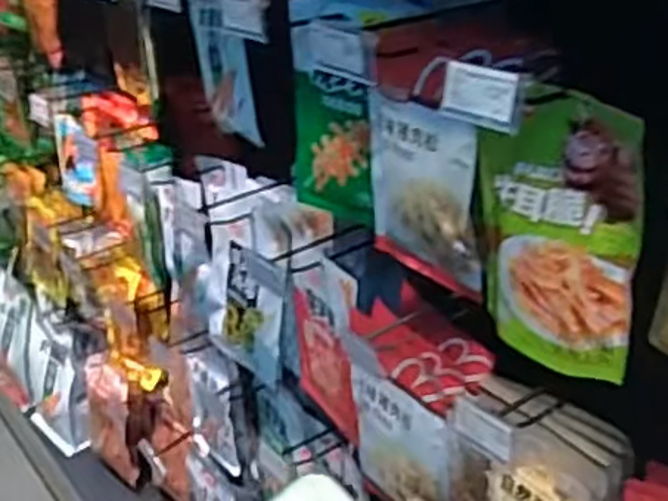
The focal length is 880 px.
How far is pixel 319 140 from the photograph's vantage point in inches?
41.37

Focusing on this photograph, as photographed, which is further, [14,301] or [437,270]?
[14,301]

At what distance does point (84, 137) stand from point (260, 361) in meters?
0.68

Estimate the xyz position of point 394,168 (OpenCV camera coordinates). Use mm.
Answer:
(62, -84, 908)

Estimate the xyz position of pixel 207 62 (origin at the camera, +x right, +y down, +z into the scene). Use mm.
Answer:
(-187, -278, 1302)

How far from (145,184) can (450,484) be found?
0.71 metres

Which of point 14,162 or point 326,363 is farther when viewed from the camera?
point 14,162

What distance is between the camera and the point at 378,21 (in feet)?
3.11

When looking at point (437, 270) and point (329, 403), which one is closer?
point (437, 270)

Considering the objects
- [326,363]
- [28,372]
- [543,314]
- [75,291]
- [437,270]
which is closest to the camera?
[543,314]

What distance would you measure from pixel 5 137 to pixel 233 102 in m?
1.06

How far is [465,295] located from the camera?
0.90 meters

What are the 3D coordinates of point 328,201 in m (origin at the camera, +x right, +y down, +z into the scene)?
(-0.007, -0.061, 1.081)

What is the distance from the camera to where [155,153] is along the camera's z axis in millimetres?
1414

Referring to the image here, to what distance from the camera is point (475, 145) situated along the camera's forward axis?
807mm

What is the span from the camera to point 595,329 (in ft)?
2.49

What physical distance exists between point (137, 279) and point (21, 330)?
0.69 metres

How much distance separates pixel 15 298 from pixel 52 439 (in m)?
0.38

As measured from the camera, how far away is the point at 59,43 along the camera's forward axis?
162.2 centimetres

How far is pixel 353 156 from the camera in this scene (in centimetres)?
102.6

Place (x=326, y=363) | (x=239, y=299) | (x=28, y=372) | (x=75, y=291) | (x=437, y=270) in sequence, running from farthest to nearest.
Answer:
(x=28, y=372)
(x=75, y=291)
(x=239, y=299)
(x=326, y=363)
(x=437, y=270)

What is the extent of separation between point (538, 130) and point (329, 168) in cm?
35.1

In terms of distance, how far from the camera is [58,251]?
189.7 centimetres
